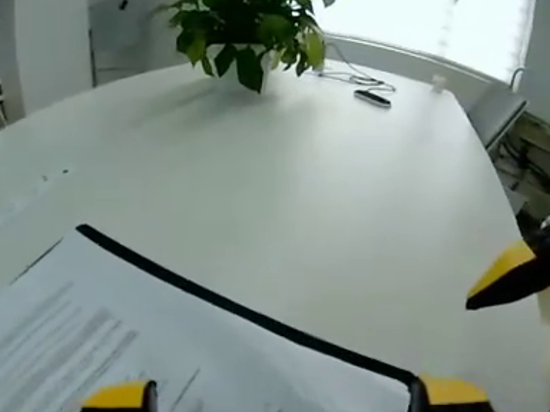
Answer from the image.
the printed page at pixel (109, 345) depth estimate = 15 centimetres.
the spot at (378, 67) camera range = 191 centimetres.
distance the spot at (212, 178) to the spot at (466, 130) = 71 centimetres.
